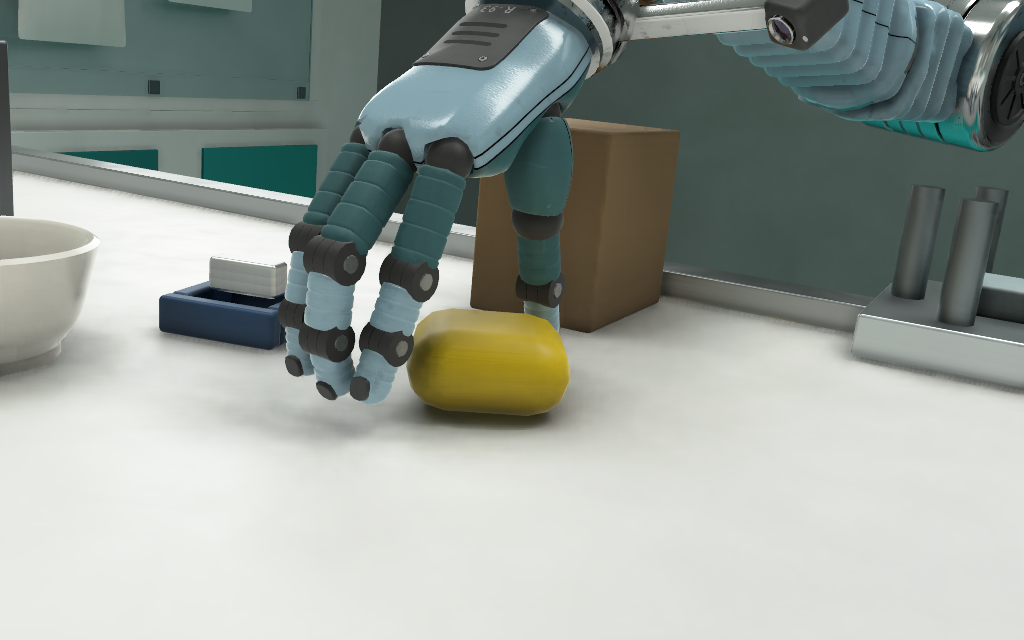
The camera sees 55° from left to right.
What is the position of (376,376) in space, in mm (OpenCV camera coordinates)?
(-41, 17, 293)

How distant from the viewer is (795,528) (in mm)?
262

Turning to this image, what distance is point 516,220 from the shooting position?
350mm

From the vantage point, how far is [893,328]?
434 mm

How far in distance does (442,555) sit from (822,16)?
230 mm

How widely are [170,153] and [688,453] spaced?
2067 millimetres

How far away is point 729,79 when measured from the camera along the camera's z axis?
11.315 ft

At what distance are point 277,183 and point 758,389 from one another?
7.329ft

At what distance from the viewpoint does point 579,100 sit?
3737 mm

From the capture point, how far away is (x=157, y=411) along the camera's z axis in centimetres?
30.3

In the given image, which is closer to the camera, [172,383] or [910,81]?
[172,383]

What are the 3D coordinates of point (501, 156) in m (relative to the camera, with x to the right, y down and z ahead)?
(-0.003, -0.051, 0.306)

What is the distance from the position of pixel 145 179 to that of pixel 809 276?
3024 millimetres

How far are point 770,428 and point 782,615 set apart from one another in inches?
5.03

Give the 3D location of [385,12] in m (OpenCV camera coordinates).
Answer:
(-0.529, -1.286, 4.089)

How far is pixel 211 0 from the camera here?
2140 millimetres

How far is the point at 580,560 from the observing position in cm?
23.4

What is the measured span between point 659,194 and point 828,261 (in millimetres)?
3088

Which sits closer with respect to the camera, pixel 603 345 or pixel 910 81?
pixel 603 345

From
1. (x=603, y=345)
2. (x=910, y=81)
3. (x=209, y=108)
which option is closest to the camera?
(x=603, y=345)

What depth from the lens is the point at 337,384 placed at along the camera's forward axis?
30.1 cm

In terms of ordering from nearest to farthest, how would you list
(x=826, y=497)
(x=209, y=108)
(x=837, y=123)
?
1. (x=826, y=497)
2. (x=209, y=108)
3. (x=837, y=123)

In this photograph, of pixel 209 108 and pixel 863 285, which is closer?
pixel 209 108
